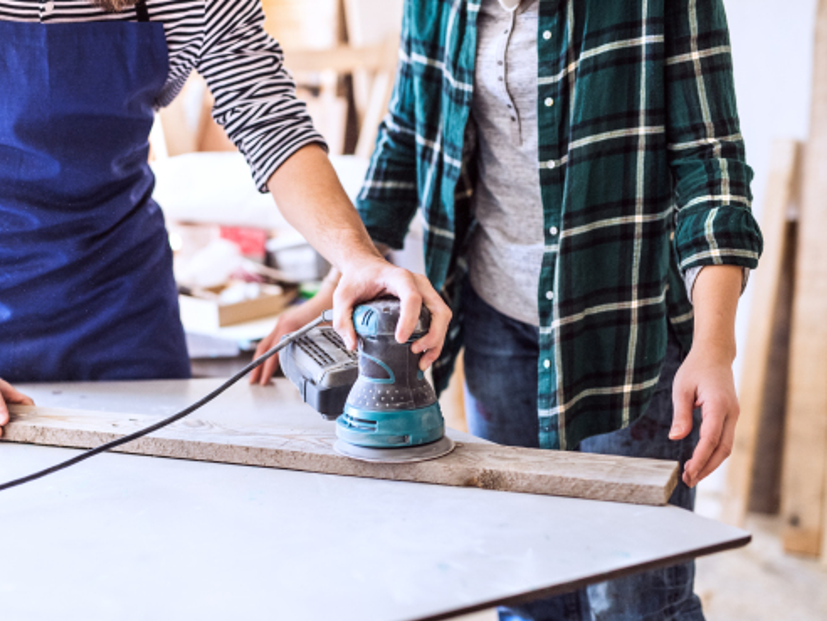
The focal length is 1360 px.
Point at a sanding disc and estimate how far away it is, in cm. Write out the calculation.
Position in the image: (395, 453)
Endpoints: (337, 451), (454, 448)
Apparent size = √((454 - 337)² + (451 - 448)²) = 117 px
Actual size ≈ 12.5 cm
Depth = focal length × actual size / apparent size = 1360 × 12.5 / 117 = 145.3 cm
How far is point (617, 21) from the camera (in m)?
1.527
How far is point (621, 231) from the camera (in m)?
1.588
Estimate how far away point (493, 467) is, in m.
1.417
